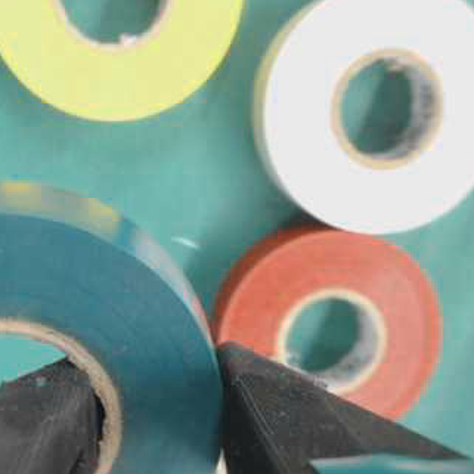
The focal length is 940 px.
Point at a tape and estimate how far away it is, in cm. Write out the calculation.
Position in the image: (135, 77)
Edge pixels: (0, 53), (225, 53)
Apparent size = 225 − 0 = 225 px
Actual size ≈ 6.6 cm
Depth = focal length × actual size / apparent size = 940 × 6.6 / 225 = 27.6 cm
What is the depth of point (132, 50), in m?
0.276
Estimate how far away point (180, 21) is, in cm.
27.5
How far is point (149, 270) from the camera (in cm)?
13.6
